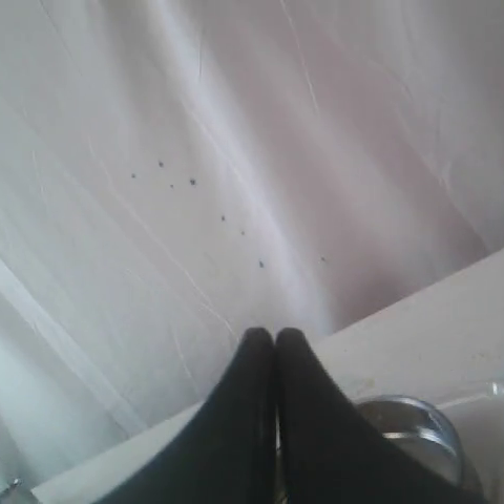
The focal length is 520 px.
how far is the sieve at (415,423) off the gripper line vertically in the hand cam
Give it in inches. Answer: Just 9.2 inches down.
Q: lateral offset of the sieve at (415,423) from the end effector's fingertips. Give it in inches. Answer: Around 5.1 inches to the right.
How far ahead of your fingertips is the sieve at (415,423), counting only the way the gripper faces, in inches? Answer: 10.0 inches along the approach axis.
